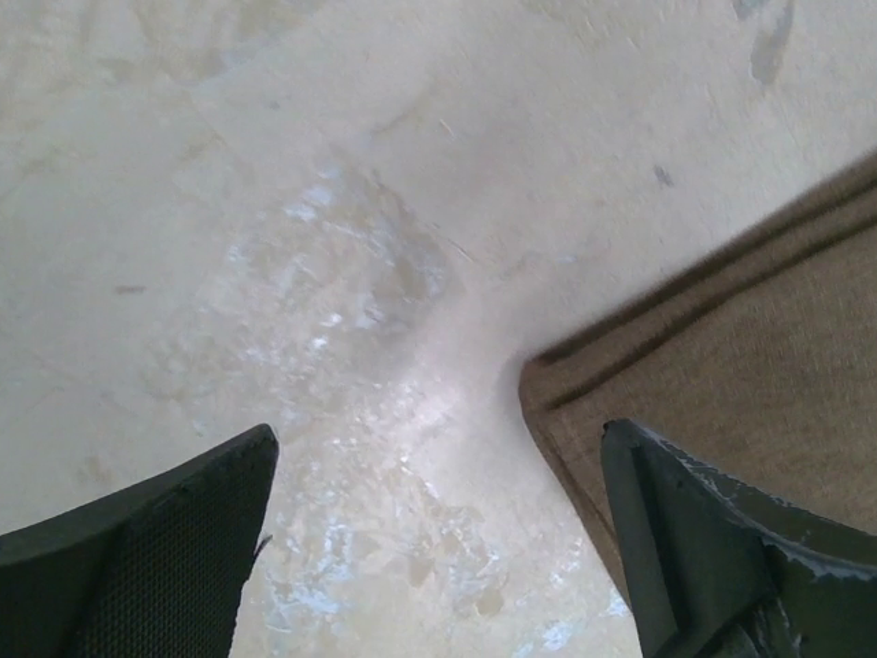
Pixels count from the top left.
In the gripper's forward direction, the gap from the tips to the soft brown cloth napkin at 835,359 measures 8 cm.
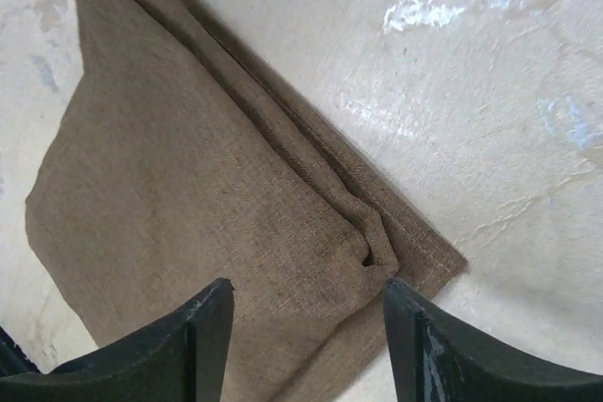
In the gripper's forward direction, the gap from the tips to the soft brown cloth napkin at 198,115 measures 10 cm.
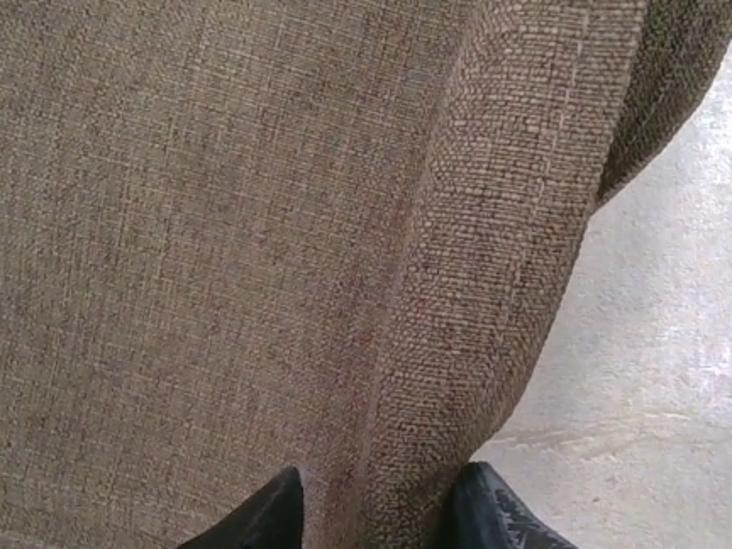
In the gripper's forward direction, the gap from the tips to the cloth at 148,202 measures 6 cm.
